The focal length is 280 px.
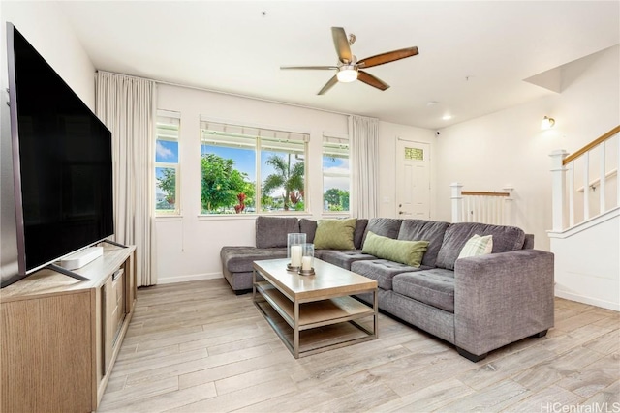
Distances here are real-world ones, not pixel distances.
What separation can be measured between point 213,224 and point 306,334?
2429 millimetres

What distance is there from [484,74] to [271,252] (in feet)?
11.6

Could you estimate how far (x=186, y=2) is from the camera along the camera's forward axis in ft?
7.57

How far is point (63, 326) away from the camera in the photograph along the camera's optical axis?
1.31 metres

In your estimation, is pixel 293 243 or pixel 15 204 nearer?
pixel 15 204

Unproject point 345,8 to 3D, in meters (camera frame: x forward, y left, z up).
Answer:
(2.37, -0.30, 1.67)

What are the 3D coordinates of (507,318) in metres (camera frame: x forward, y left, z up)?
(1.98, -1.38, -0.79)

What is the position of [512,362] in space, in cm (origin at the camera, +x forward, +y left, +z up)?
(188, -135, -104)

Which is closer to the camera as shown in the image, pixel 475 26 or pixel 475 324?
pixel 475 324

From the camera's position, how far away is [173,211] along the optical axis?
3.96 meters

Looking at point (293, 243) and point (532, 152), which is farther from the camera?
point (532, 152)

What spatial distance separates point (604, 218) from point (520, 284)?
6.19 feet

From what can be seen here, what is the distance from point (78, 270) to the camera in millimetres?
1678

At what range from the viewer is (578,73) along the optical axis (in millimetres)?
4051

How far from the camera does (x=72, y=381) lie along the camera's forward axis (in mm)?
1337

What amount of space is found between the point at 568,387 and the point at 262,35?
138 inches

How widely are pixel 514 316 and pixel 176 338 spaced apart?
2537 millimetres

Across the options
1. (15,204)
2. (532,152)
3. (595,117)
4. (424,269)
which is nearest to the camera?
(15,204)

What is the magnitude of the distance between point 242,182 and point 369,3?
290 cm

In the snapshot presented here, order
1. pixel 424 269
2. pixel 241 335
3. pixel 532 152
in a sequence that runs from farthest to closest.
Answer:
pixel 532 152, pixel 424 269, pixel 241 335

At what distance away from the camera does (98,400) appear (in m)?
1.42

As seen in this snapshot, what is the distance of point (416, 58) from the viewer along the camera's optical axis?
10.5 feet

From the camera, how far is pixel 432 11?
2416mm
